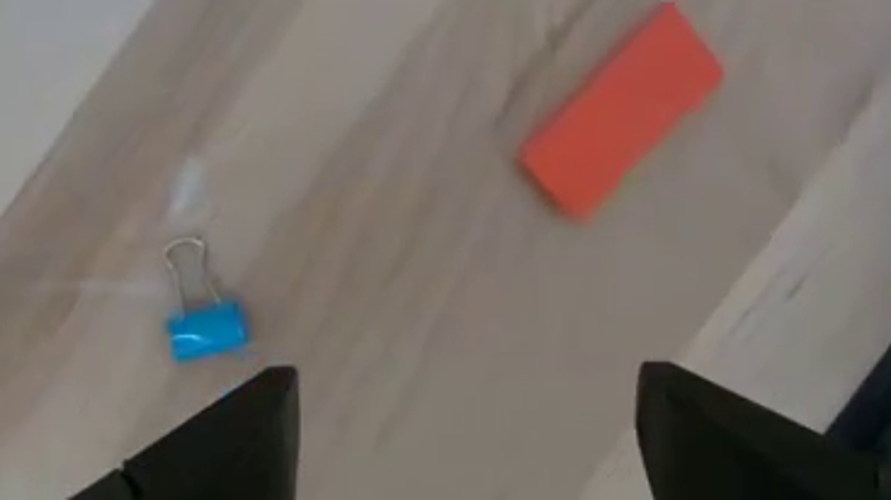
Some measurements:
Is the end effector's horizontal position to the right of the small blue binder clip at (202,324)? Return a boolean.
true

Hey, in this wrist-cam shot, is the red eraser at (622,105) down or up from the small blue binder clip at (202,324)?
up

In this view, is the red eraser at (622,105) located to the right of the fingertips? Return a boolean.
true

